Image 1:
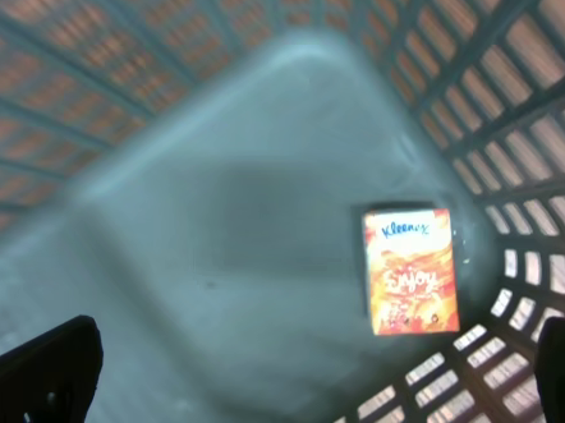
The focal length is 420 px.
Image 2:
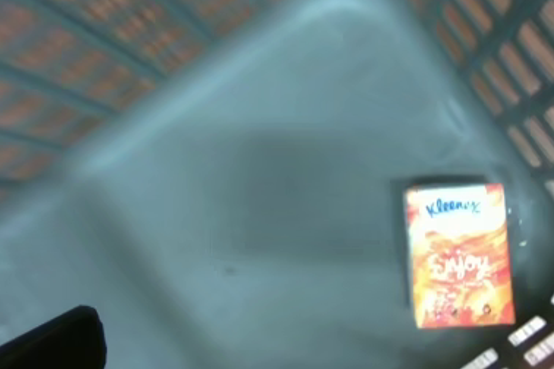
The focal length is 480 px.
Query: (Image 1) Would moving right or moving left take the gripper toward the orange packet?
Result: right
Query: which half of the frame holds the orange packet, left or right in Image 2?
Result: right
